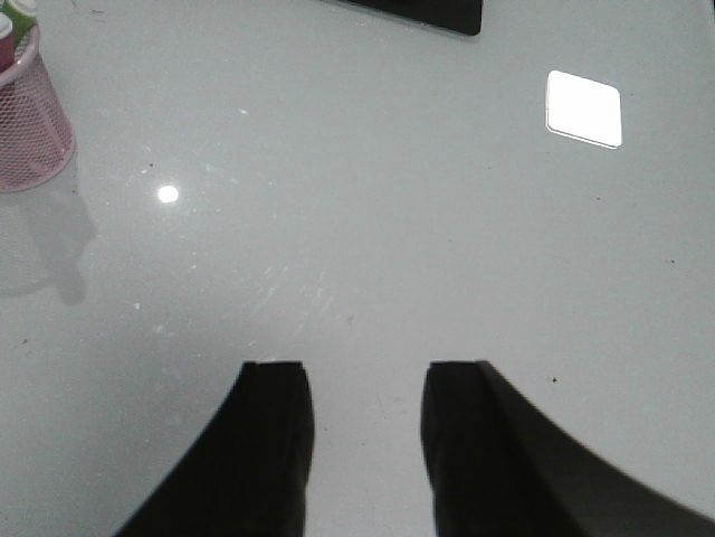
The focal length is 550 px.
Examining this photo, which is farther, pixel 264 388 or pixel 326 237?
pixel 326 237

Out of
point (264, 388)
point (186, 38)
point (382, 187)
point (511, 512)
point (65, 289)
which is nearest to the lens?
point (511, 512)

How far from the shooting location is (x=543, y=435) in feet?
0.276

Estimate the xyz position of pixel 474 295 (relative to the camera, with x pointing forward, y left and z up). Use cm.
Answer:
(40.8, -8.9, -3.0)

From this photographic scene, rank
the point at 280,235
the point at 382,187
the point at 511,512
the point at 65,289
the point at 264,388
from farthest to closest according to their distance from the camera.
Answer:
the point at 382,187 > the point at 280,235 > the point at 65,289 > the point at 264,388 > the point at 511,512

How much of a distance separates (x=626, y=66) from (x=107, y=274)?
0.521 meters

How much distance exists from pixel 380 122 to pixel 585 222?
19.0 cm

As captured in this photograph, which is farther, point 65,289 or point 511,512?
point 65,289

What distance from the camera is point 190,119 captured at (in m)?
0.429

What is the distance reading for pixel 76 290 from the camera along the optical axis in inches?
13.93

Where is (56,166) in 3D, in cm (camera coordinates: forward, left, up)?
(38.3, 20.5, 6.2)

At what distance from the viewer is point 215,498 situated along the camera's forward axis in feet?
0.242

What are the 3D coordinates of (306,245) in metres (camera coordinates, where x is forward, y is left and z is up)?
(0.399, 0.035, 0.007)

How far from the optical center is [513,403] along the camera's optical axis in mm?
94

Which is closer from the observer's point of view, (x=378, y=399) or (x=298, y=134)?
(x=378, y=399)

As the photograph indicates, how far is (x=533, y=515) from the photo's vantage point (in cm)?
7.2

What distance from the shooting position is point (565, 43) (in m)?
0.559

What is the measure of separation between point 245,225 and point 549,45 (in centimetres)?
36.6

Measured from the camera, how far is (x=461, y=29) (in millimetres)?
535

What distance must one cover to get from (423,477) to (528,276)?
0.172 meters

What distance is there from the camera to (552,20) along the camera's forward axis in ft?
1.877

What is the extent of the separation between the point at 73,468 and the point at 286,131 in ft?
0.902

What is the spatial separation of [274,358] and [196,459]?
11.09 inches
